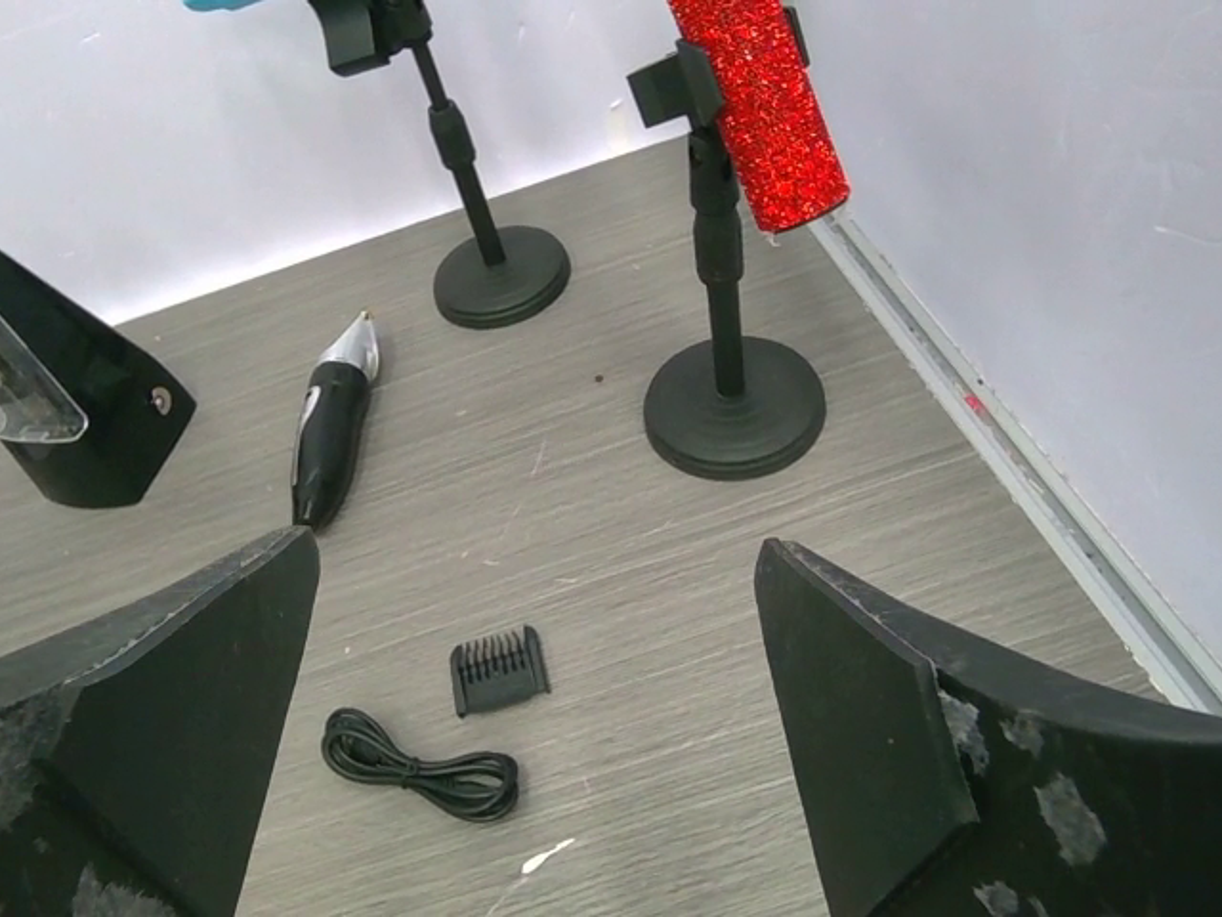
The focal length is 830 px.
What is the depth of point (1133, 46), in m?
0.331
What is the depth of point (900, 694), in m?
0.091
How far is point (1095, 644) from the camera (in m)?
0.377
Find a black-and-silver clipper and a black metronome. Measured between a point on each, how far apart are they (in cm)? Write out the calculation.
Black-and-silver clipper: pixel (333, 421), depth ≈ 54.6 cm
Black metronome: pixel (41, 373), depth ≈ 53.1 cm
Difference in the image plane ≈ 18.9 cm
Depth difference = 54.6 − 53.1 = 1.5 cm
Total distance = √(difference in the image plane² + depth difference²) = √(18.9² + 1.5²) = 19.0 cm
